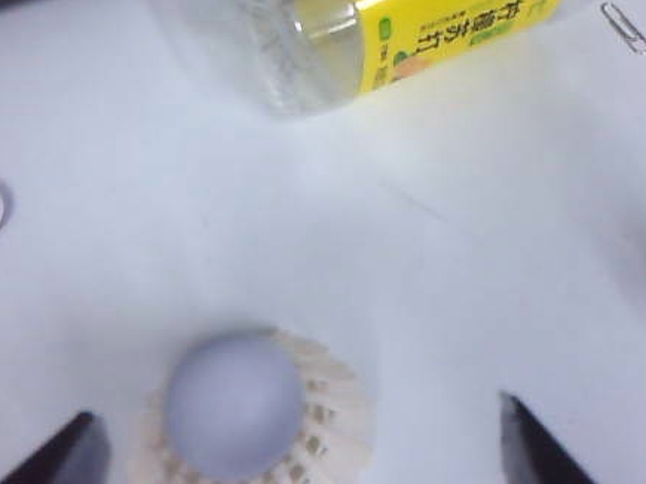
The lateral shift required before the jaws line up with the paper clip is eleven centimetres right.
